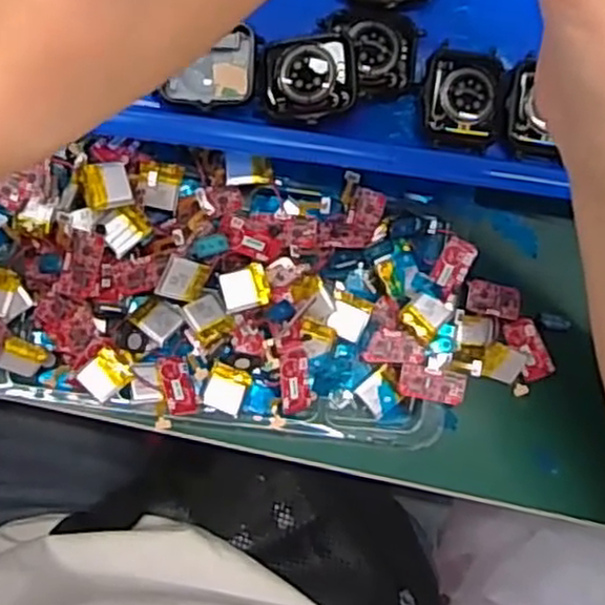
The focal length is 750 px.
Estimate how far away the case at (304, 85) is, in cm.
32.7
